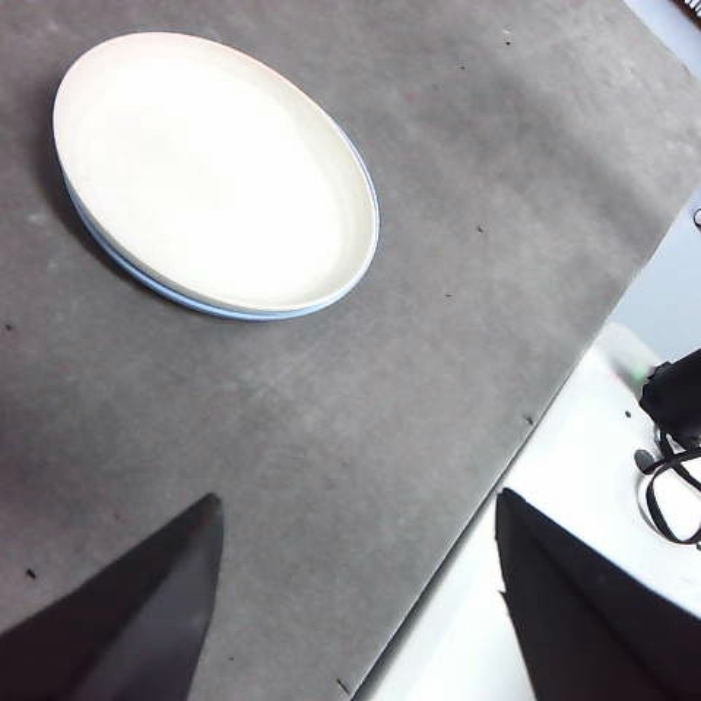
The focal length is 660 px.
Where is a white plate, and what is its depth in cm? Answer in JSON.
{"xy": [215, 178], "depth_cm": 43.6}
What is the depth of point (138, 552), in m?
0.097
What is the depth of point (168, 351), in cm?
37.3
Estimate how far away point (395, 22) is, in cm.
60.7
